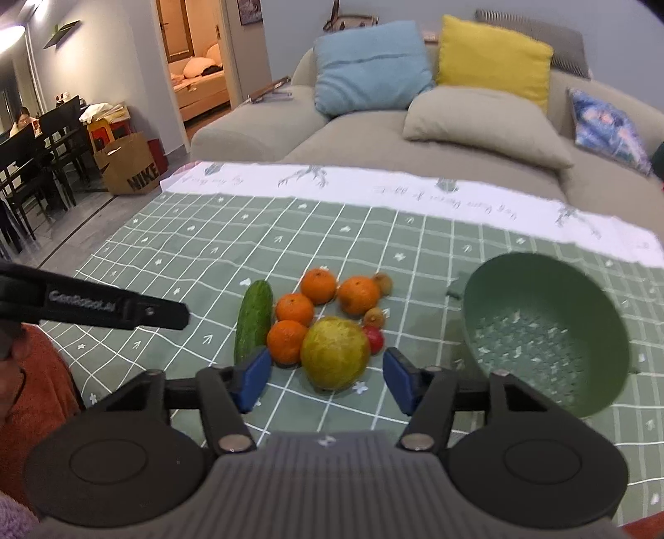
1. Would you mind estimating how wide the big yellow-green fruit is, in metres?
0.062
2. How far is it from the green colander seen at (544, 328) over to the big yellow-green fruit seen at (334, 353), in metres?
0.264
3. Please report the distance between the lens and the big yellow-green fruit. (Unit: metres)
0.264
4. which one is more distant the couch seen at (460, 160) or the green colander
couch
